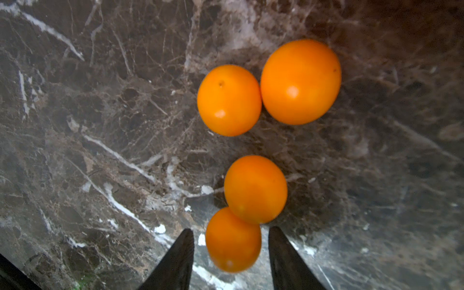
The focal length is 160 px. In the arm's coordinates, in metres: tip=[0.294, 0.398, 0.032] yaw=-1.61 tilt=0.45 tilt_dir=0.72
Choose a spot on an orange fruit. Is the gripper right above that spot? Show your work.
Orange fruit: pixel (302, 70)
Going straight down, the gripper lands at: (232, 237)
Error right in the picture ≈ 0.032 m
Error up in the picture ≈ 0.081 m
Picture right, in the arm's axes = (cos(yaw), sin(yaw)) = (cos(-1.61), sin(-1.61)) = (-0.039, -0.999)
Picture up, in the arm's axes = (-sin(yaw), cos(yaw)) = (0.999, -0.039)
Move = error right × picture right + error up × picture up = 0.032 × (-0.039, -0.999) + 0.081 × (0.999, -0.039) = (0.080, -0.035) m
Target = tip + move = (0.294, 0.398) + (0.080, -0.035) = (0.374, 0.363) m
Distance to move = √(0.080² + (-0.035)²) = 0.087 m
Lined up (within 0.02 m)? 0.087 ≥ 0.02, so no
